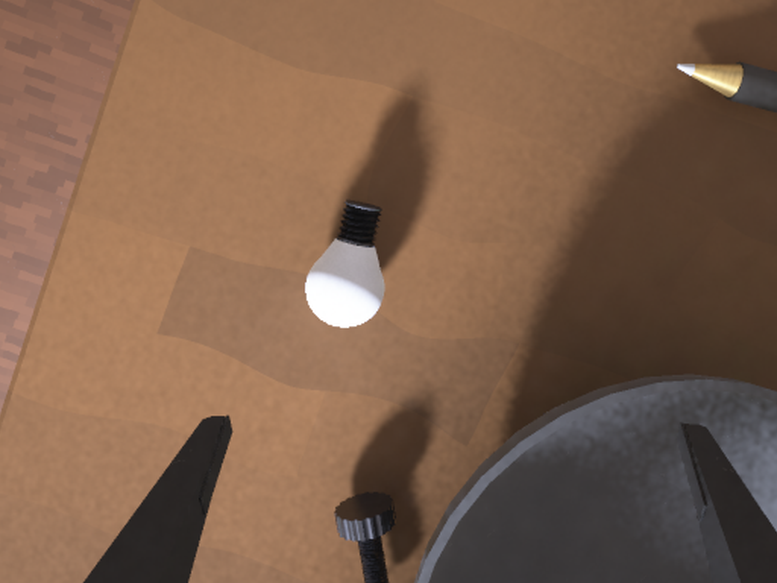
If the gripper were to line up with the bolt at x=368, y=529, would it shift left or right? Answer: left
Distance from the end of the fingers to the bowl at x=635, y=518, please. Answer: 155 mm
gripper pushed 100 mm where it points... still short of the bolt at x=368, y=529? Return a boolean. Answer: false
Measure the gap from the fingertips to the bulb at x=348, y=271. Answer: 94 mm
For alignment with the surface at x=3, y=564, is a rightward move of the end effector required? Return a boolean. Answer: false
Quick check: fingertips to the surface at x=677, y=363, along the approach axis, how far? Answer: 101 mm
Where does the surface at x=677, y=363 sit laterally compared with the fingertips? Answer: right 75 mm
